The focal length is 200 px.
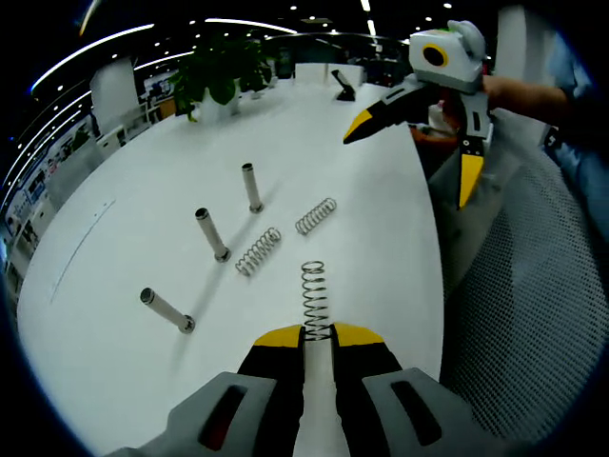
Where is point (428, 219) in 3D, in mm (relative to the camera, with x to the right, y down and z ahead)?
(146, -15, 225)

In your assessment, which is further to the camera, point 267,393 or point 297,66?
point 297,66

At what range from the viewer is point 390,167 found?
30.7 centimetres

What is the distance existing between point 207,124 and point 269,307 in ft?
2.038

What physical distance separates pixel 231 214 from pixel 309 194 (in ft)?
0.331

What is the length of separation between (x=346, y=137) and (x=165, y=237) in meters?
0.257

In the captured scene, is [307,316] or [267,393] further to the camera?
[307,316]

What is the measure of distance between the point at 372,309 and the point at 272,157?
0.928ft

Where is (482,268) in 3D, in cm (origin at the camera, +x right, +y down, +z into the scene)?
(18.0, 3.9, 15.5)

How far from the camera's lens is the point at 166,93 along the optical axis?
3.414 metres

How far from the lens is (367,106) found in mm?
618

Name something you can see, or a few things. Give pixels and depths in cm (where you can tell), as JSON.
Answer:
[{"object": "grey mesh chair", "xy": [533, 315]}, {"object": "pins", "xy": [211, 235], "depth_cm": 16.2}]

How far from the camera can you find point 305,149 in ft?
1.126

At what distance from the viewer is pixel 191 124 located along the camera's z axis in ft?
1.820

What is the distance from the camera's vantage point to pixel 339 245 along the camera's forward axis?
7.88 inches

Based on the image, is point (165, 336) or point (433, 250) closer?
point (165, 336)

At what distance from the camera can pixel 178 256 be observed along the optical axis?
18.8 centimetres

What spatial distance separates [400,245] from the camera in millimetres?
199
